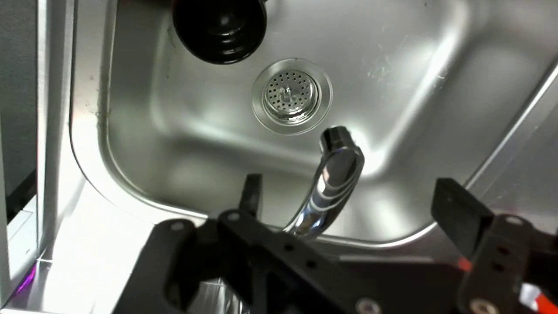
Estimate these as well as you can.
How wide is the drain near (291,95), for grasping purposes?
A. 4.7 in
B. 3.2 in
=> A
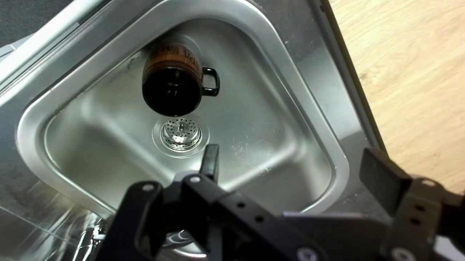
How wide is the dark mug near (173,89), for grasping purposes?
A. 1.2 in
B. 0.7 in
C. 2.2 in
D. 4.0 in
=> D
